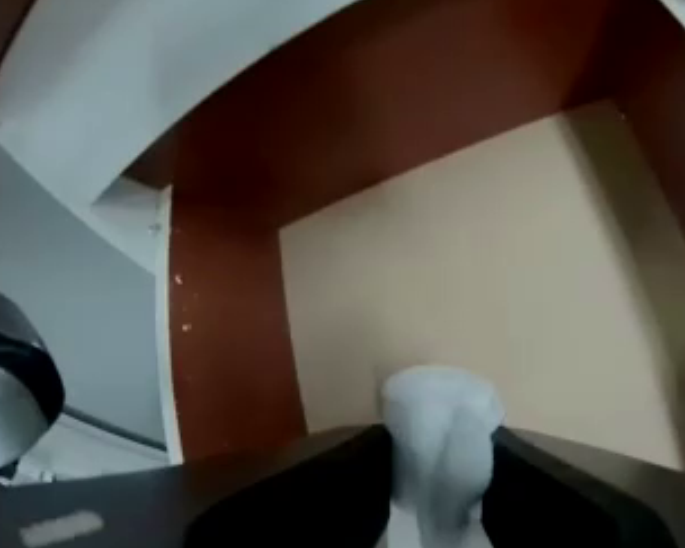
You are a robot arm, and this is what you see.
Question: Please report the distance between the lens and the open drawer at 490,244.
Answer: 188 millimeters

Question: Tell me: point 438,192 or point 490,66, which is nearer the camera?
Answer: point 490,66

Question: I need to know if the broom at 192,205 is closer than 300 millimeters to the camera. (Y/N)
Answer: The camera can't see the broom from here.

